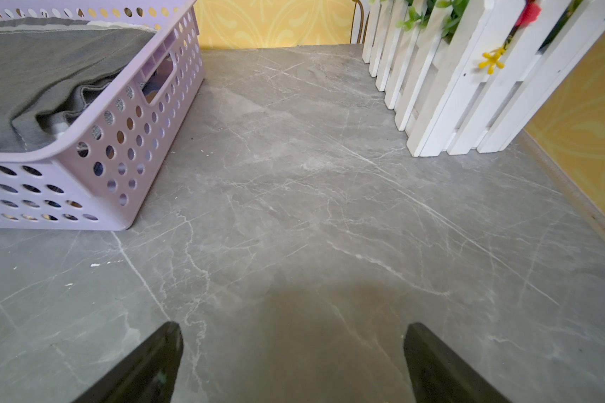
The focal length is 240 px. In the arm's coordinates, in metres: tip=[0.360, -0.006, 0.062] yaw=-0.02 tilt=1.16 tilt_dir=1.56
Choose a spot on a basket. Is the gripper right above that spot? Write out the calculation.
Basket: at (77, 185)
Where the gripper would land: (288, 358)
Offset right in the image ≈ -0.125 m
Offset up in the image ≈ 0.073 m
Image right, in the arm's axes = (cos(yaw), sin(yaw)) = (cos(-0.02), sin(-0.02)) = (1.000, -0.020)
Image up, in the arm's axes = (-sin(yaw), cos(yaw)) = (0.020, 1.000)
Move = offset right × image right + offset up × image up = -0.125 × (1.000, -0.020) + 0.073 × (0.020, 1.000) = (-0.124, 0.075) m
New position = tip + move = (0.360, -0.006) + (-0.124, 0.075) = (0.236, 0.069) m
Distance to move = √((-0.124)² + 0.075²) = 0.145 m
Lined up (within 0.02 m)? 0.145 ≥ 0.02, so no
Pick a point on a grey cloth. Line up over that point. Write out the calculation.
Grey cloth: at (21, 79)
Where the gripper would land: (288, 358)
Offset right in the image ≈ -0.236 m
Offset up in the image ≈ 0.184 m
Image right, in the arm's axes = (cos(yaw), sin(yaw)) = (cos(-0.02), sin(-0.02)) = (1.000, -0.020)
Image up, in the arm's axes = (-sin(yaw), cos(yaw)) = (0.020, 1.000)
Move = offset right × image right + offset up × image up = -0.236 × (1.000, -0.020) + 0.184 × (0.020, 1.000) = (-0.232, 0.189) m
New position = tip + move = (0.360, -0.006) + (-0.232, 0.189) = (0.128, 0.183) m
Distance to move = √((-0.232)² + 0.189²) = 0.299 m
Lined up to begin with (within 0.02 m)? 0.299 ≥ 0.02, so no
